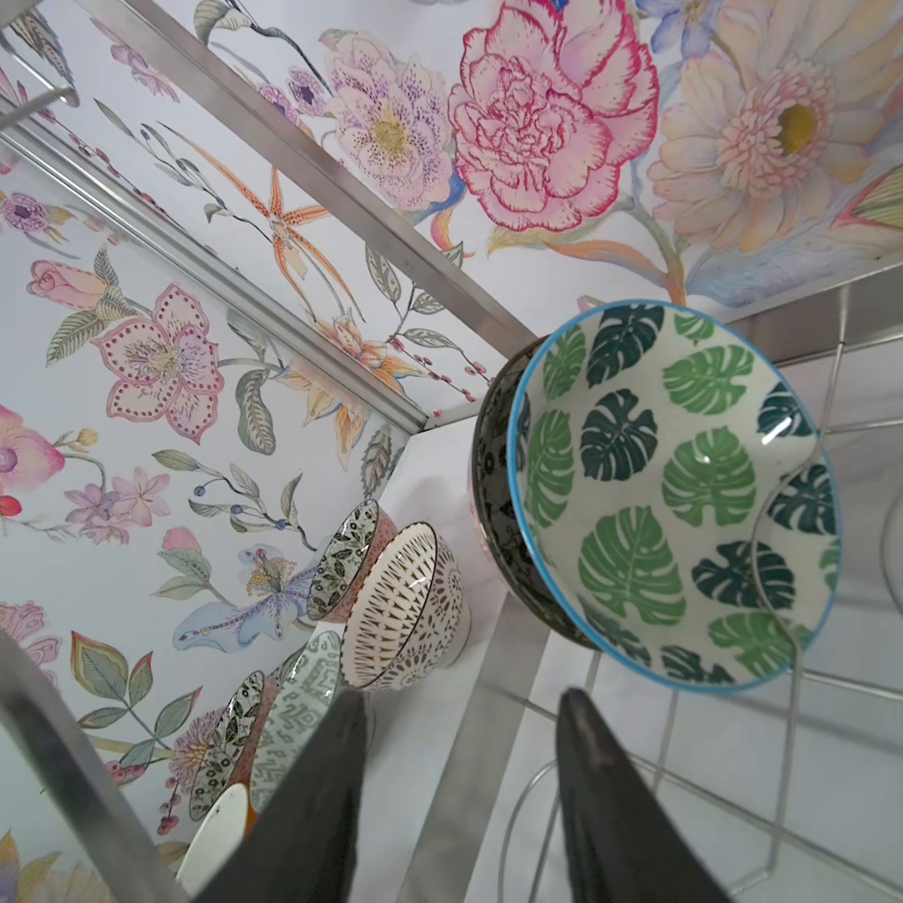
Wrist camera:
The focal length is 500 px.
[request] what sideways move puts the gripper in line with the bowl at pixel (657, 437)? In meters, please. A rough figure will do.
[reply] Maybe 0.09 m right.
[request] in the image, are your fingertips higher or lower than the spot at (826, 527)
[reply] In the image, the fingertips appear lower than the spot at (826, 527).
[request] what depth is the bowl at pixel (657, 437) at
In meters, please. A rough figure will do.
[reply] Its depth is about 0.22 m.
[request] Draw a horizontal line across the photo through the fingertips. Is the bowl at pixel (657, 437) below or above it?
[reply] In the photo, the bowl at pixel (657, 437) is above the fingertips.
